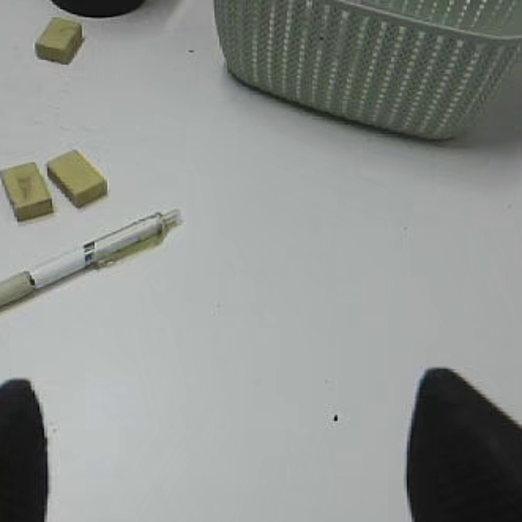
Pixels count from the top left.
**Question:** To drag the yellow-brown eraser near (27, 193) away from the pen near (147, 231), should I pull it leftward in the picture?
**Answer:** yes

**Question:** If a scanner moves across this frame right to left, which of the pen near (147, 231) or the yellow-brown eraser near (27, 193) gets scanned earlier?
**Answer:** the pen

